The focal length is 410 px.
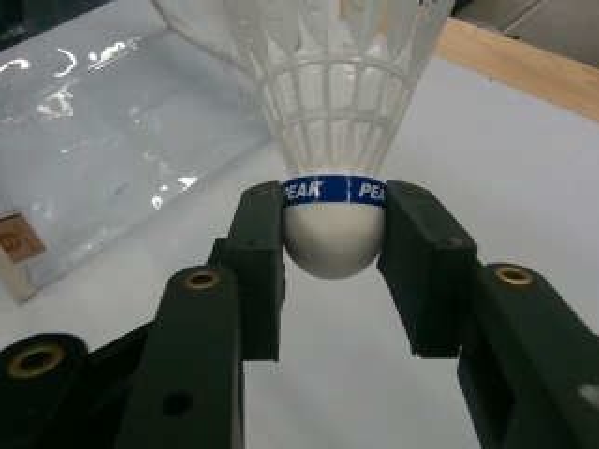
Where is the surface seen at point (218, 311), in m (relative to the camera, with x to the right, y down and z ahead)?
(-0.013, 0.014, 0.065)

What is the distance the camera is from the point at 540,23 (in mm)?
1665

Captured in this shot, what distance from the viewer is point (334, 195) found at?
0.099 meters

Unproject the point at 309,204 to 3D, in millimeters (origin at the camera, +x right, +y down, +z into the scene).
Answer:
(3, -5, 100)

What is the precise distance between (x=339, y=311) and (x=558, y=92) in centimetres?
29.1

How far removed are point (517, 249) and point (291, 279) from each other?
13.8 centimetres

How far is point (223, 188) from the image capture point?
0.290 meters

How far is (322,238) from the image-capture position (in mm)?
99

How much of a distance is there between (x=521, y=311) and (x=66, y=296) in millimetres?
260

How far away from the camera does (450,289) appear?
0.079 m

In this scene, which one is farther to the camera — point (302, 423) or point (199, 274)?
point (302, 423)

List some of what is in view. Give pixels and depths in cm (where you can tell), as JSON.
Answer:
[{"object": "white table", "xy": [564, 232], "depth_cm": 24.7}, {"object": "clear bag", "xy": [68, 120]}, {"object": "white shuttlecock", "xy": [334, 141], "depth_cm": 10.3}]

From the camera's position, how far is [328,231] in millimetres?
98

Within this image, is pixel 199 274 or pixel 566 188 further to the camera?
pixel 566 188

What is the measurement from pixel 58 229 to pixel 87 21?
28.3cm

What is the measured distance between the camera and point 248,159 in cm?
30.3

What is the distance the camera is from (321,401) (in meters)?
0.204

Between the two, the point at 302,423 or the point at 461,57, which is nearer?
the point at 302,423
